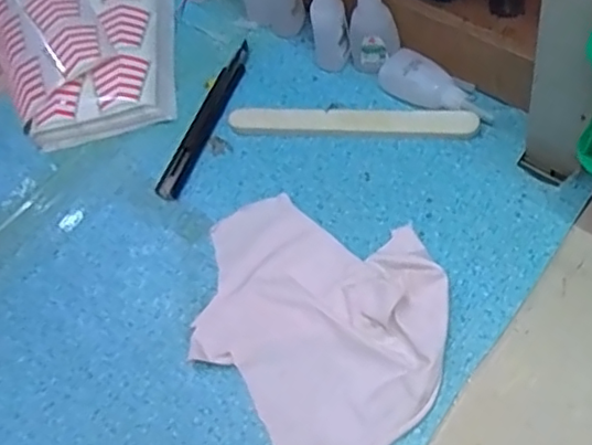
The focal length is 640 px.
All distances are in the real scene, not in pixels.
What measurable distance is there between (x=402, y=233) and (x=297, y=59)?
18.1cm

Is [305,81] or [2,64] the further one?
[2,64]

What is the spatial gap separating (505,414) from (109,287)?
25.7 centimetres

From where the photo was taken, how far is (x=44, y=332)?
0.421 m

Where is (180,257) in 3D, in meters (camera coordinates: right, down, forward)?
(-0.072, 0.023, 0.428)

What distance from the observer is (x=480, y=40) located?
39.8cm

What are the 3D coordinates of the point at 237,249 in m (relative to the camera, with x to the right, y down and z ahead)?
(-0.035, 0.017, 0.417)

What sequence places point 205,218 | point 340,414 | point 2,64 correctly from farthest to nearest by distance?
1. point 2,64
2. point 205,218
3. point 340,414

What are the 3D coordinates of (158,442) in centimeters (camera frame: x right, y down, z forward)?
(-7.3, 12.0, 36.4)

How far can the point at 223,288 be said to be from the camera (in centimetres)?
40.2

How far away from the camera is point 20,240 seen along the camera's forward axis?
1.518 feet

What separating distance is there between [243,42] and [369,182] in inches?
6.83

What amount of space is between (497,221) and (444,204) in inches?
1.41

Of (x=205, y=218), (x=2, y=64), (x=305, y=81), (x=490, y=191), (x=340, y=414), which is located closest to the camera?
(x=340, y=414)

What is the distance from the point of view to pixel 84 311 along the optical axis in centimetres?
42.3

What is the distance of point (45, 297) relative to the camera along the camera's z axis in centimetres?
43.5

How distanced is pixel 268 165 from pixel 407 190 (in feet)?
0.326

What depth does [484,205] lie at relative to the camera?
1.282ft

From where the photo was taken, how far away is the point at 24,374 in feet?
1.336

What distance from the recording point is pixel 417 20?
430 mm

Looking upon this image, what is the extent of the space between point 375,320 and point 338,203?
92 millimetres

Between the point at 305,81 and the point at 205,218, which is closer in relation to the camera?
the point at 205,218

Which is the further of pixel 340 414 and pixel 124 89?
pixel 124 89
